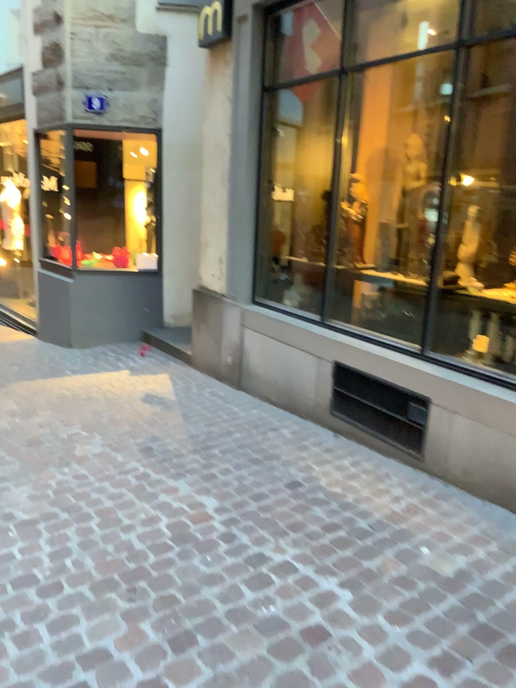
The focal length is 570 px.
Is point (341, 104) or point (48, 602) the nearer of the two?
point (48, 602)

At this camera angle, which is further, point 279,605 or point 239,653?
point 279,605

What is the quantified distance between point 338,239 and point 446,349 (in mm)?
1343

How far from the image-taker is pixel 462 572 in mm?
2066

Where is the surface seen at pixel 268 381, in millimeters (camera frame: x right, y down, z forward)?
(84, 320, 4066)

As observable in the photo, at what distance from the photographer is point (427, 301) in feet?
9.70

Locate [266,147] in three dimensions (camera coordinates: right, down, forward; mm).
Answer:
(64, -1332, 4051)

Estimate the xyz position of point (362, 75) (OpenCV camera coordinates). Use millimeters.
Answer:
(747, -1843, 4047)

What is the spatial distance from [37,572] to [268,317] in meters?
2.35

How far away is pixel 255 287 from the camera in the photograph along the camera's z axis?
170 inches

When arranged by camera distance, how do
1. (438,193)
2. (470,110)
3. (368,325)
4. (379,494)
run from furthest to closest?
1. (470,110)
2. (368,325)
3. (438,193)
4. (379,494)

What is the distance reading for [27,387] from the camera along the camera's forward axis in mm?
4602

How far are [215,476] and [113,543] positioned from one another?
0.73m

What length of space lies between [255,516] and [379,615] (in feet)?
2.53

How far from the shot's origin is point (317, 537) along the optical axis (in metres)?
2.31

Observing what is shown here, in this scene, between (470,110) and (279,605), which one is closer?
(279,605)

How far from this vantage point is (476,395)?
2598 millimetres

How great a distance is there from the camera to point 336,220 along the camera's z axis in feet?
13.4

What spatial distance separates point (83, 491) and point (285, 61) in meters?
3.06

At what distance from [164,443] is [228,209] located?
6.17 feet

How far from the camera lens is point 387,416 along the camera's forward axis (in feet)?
10.2

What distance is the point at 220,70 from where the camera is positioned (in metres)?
4.40

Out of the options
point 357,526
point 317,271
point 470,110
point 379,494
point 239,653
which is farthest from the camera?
point 470,110
